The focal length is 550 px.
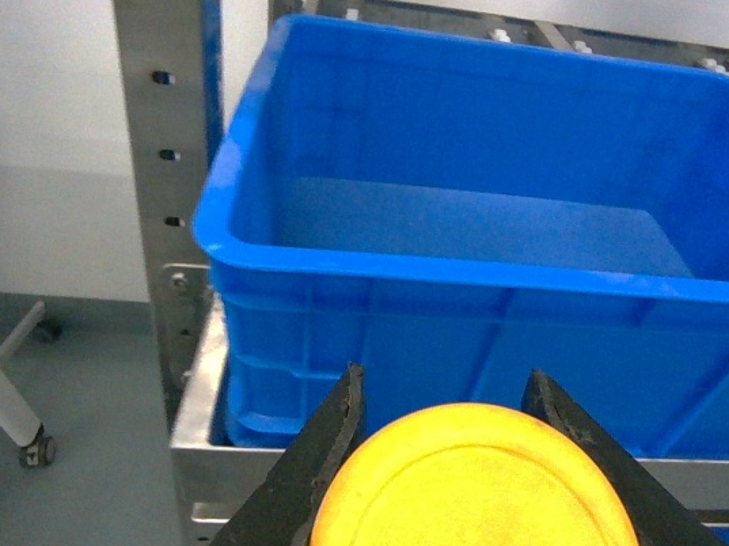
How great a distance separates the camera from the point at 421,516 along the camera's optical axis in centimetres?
6.3

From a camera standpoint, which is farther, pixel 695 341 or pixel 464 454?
pixel 695 341

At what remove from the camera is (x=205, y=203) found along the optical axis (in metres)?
0.245

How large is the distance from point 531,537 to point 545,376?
0.036 meters

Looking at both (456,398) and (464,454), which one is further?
(456,398)

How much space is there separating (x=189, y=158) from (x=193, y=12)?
8.6cm

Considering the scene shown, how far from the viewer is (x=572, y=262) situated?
51.0 cm

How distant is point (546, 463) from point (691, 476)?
1.127 ft

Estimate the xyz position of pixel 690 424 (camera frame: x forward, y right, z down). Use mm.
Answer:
(308, 190, 89)

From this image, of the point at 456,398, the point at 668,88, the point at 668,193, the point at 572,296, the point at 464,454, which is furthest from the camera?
the point at 668,193

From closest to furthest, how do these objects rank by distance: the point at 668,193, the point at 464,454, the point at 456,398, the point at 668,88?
the point at 464,454
the point at 456,398
the point at 668,88
the point at 668,193

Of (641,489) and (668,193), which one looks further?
(668,193)

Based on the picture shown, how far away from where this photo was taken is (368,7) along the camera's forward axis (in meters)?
1.007

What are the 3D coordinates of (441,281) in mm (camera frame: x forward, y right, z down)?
(224, 32, 4)

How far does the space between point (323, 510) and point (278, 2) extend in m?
0.895

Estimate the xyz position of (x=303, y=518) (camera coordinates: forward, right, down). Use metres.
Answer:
(0.064, -0.007, 0.029)

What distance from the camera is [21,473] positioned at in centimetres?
110.3

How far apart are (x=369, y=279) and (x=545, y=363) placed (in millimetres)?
104

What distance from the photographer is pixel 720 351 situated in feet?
0.876

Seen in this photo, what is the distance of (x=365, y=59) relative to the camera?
1.562ft

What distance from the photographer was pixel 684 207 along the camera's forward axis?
0.542m

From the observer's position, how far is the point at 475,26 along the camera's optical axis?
1.029 metres

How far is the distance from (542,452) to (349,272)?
0.160 m
